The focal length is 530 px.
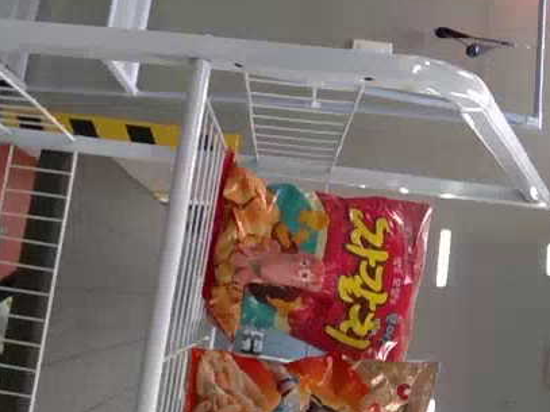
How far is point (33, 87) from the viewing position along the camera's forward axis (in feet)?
5.490

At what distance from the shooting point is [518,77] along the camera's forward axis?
1615 millimetres

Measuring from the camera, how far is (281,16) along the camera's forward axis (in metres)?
1.686

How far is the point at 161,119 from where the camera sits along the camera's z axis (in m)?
1.633

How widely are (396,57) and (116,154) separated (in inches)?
13.68

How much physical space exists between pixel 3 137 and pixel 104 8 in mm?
1319

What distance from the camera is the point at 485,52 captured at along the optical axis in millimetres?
1635

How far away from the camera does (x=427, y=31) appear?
1.655 metres

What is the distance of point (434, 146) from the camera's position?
5.195 feet

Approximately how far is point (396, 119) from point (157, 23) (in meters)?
0.812

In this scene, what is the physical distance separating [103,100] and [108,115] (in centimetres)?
5.5

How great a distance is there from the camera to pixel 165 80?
165.8 cm

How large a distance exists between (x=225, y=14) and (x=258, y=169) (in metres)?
1.274

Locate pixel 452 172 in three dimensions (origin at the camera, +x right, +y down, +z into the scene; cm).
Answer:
(49.5, -9.5, 156.8)

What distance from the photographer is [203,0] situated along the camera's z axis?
5.603ft

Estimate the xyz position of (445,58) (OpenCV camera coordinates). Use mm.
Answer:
(496, -434, 1635)

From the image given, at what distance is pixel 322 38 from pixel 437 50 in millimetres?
339

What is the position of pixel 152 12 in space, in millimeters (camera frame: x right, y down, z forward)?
(-401, -630, 1703)
